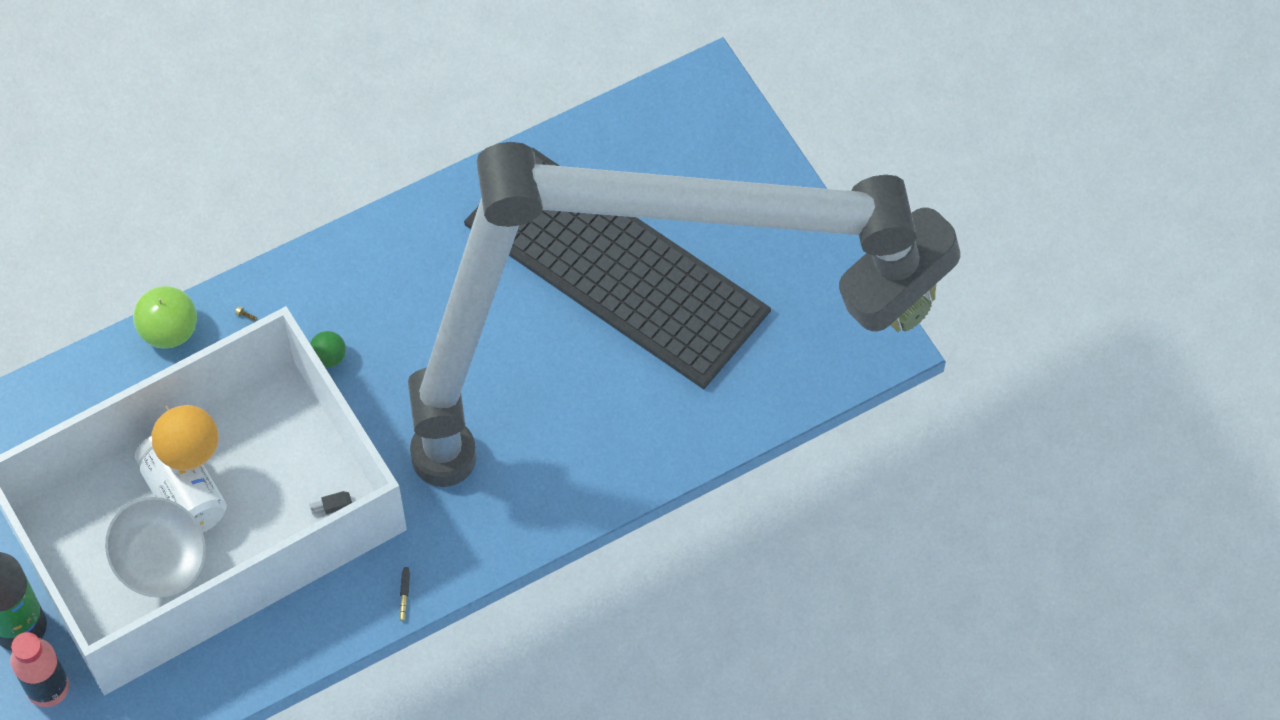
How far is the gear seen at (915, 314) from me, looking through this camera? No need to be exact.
3.0 meters or so.
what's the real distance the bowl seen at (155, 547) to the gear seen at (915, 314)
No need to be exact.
Around 0.9 meters, point to point.
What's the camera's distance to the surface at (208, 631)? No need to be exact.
Close to 3.1 meters.
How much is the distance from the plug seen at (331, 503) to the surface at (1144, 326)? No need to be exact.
Best guess: 1.5 meters.
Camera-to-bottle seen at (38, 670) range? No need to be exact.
About 3.0 meters.
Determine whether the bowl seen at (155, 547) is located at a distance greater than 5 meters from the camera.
no
